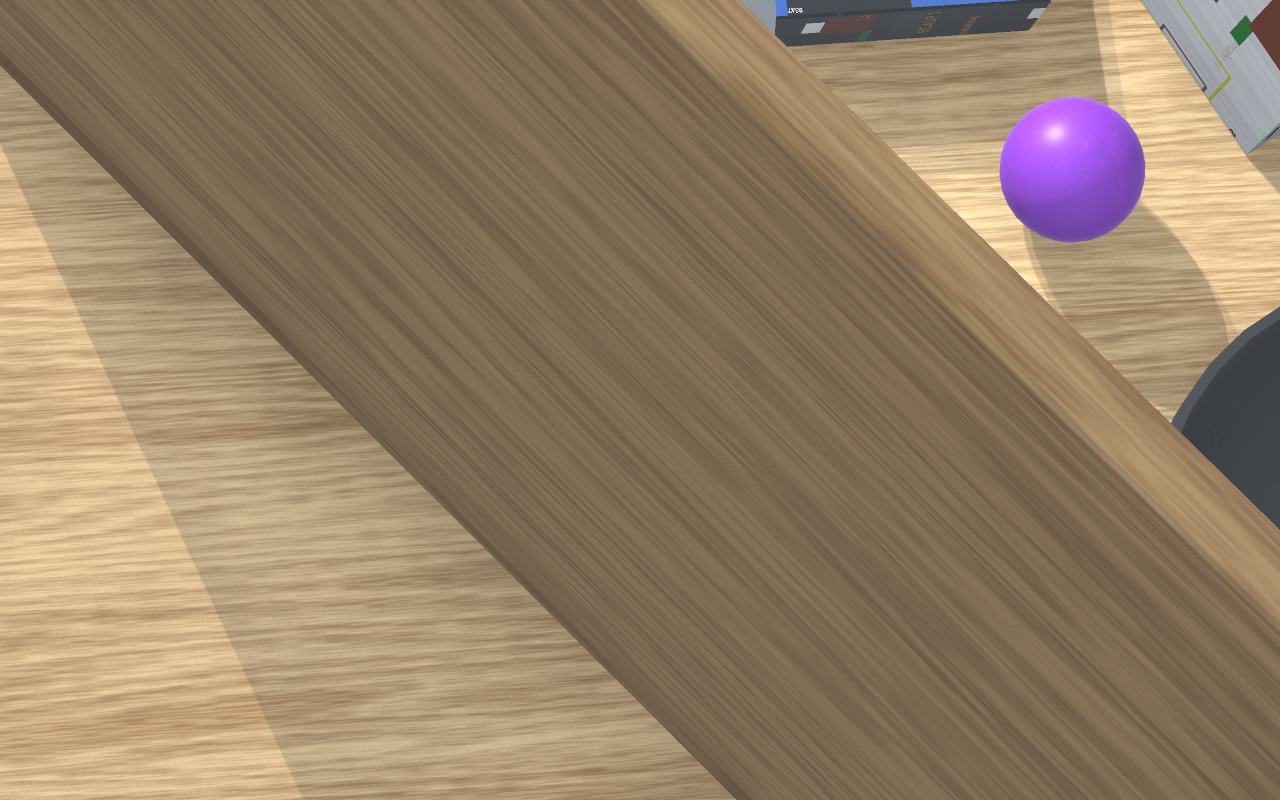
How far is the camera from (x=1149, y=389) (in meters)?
1.139

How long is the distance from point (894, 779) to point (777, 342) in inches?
8.16

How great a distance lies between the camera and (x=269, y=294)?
1065 mm

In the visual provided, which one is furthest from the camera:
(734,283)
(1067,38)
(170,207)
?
(1067,38)

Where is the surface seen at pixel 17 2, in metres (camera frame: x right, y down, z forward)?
(-0.169, -0.108, 1.037)

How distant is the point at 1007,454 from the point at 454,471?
1.163 feet

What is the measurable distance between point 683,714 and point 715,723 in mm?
22

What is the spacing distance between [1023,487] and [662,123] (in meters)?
0.098

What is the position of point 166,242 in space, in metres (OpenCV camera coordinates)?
(-0.137, -0.045, 1.105)

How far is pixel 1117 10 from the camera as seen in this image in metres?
1.166

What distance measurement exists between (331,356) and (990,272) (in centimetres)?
40.2

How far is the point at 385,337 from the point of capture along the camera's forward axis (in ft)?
3.295

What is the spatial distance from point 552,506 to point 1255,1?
0.264 m

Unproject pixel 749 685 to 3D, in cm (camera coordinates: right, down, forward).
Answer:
(2.8, 7.4, 98.6)

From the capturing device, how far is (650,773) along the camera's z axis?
3.576 ft

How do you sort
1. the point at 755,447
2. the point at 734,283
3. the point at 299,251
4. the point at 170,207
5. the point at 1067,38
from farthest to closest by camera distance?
the point at 1067,38, the point at 170,207, the point at 299,251, the point at 755,447, the point at 734,283

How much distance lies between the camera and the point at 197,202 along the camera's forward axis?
1.050 m

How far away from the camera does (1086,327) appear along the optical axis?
1.141 m

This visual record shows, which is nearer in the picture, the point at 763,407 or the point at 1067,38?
the point at 763,407

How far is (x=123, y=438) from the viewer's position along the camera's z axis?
1089 millimetres

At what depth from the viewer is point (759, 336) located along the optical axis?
2.556 ft

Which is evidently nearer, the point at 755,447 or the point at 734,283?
the point at 734,283
